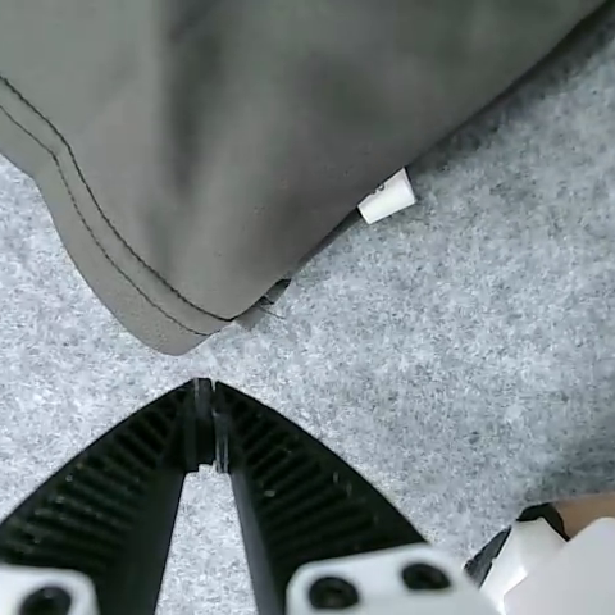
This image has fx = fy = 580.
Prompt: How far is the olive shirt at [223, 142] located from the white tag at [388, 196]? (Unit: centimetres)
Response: Estimated: 4.7 centimeters.

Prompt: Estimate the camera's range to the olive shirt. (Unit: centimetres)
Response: I'd estimate 15.8 centimeters.

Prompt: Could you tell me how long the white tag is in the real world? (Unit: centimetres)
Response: I'd put the white tag at 1.5 centimeters.

